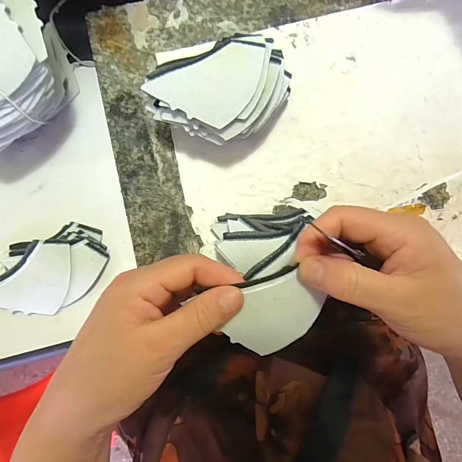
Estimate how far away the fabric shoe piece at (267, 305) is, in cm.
20.9
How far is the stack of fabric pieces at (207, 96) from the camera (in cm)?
26.0
